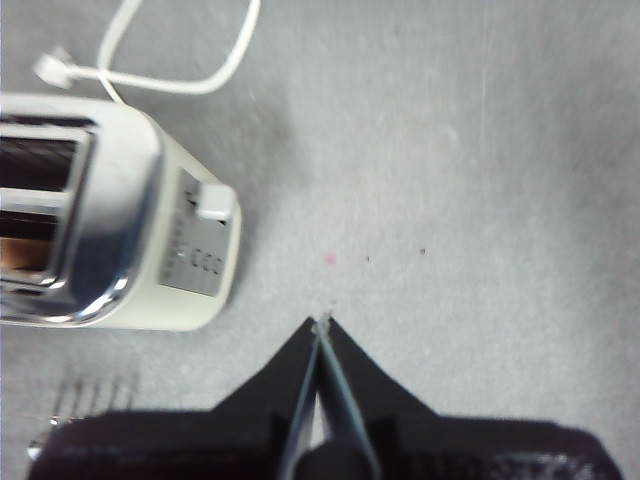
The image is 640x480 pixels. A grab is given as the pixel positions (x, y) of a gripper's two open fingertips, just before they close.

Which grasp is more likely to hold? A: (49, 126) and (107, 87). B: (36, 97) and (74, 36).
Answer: B

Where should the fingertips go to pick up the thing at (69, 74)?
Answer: [[59, 42], [76, 92]]

